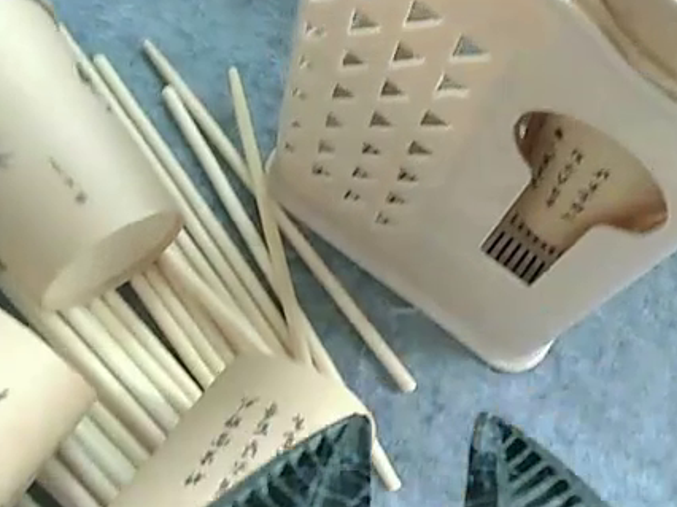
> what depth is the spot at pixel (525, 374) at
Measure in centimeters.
29.2 cm.
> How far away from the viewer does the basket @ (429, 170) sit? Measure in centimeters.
23.5 cm.
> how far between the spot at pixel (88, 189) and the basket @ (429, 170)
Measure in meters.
0.104 m.
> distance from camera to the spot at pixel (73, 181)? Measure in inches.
8.8 in.
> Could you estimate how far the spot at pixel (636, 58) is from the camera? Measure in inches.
6.4 in.
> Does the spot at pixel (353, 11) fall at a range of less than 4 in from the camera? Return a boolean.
False
